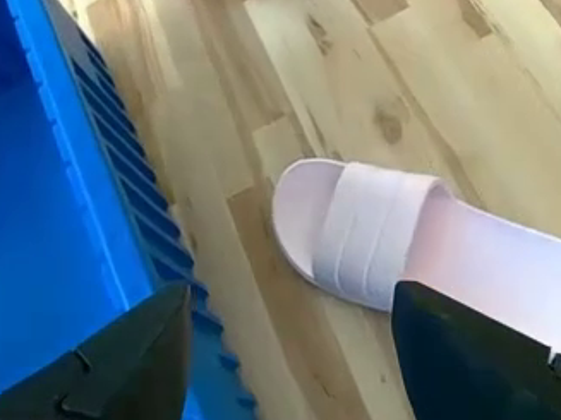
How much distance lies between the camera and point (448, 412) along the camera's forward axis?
85 mm

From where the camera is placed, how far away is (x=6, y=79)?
0.578 m

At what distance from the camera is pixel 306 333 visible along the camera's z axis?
1.396ft

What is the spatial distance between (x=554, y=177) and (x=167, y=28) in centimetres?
39.2

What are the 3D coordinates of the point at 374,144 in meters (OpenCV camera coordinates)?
(0.077, -0.054, 0.462)

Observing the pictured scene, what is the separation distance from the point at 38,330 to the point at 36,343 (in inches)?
0.47

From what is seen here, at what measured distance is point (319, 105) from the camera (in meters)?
0.490

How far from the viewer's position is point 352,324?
418 millimetres

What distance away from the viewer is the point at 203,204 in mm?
490

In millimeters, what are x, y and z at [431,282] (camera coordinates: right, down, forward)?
(102, 49, 385)

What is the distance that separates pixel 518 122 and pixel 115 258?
0.325 metres

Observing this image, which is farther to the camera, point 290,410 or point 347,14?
point 347,14

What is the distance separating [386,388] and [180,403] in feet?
1.083

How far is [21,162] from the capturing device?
550 millimetres

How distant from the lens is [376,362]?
40.4 cm

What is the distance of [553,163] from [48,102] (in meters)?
0.351

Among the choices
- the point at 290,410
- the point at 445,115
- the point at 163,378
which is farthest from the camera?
the point at 445,115

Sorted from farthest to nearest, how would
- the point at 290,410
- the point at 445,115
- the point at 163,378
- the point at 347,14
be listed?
1. the point at 347,14
2. the point at 445,115
3. the point at 290,410
4. the point at 163,378

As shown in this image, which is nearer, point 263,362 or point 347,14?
point 263,362

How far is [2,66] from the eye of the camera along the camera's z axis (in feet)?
1.847

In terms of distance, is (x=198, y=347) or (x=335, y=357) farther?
(x=335, y=357)

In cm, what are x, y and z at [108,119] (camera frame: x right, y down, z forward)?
(-14.4, -7.6, 45.8)

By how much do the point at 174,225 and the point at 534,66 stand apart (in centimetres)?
31.9
